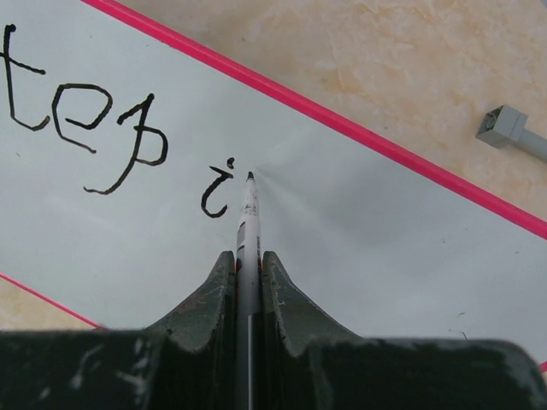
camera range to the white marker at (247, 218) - 16.1 centimetres
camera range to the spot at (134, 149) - 21.0 centimetres
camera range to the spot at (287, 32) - 41.6 centimetres
